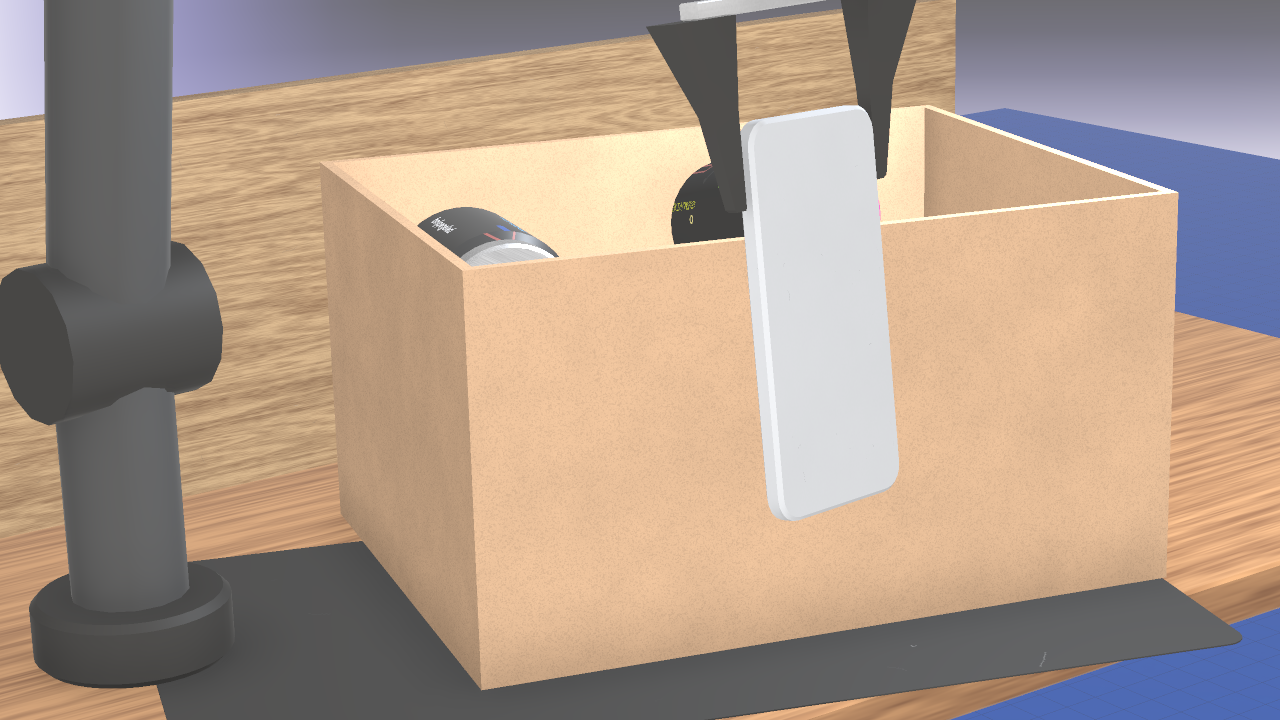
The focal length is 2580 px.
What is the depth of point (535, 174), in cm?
156.9
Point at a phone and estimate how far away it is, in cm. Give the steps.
Location: (818, 310)
Edge pixels: (802, 112), (834, 507)
Apparent size = √((834 − 802)² + (507 − 112)²) = 396 px
Real size ≈ 14.3 cm
Distance from the camera = focal length × real size ÷ apparent size = 2580 × 14.3 ÷ 396 = 93.2 cm
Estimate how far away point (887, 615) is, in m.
1.387
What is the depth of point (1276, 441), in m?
1.680
